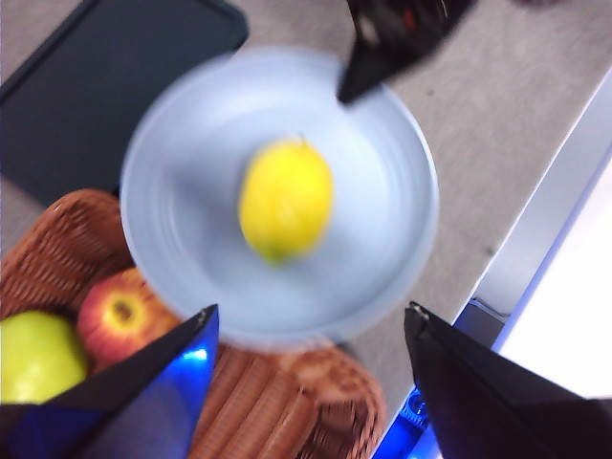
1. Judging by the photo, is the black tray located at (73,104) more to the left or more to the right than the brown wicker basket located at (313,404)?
left
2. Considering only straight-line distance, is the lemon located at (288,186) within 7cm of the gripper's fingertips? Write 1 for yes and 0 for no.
0
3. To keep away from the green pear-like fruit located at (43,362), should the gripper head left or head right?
right
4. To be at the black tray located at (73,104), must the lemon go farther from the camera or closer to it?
farther
